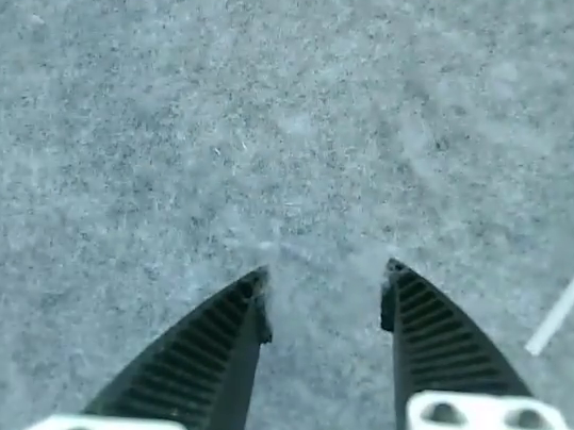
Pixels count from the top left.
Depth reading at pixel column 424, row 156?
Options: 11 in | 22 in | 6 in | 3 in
6 in
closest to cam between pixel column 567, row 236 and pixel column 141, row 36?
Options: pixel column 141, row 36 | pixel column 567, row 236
pixel column 567, row 236
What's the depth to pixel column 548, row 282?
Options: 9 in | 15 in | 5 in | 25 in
5 in
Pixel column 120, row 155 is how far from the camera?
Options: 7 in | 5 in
7 in
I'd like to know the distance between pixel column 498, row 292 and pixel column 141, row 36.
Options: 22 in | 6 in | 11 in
6 in
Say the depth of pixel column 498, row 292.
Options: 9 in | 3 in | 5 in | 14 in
5 in
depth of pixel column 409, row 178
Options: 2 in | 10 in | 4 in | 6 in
6 in
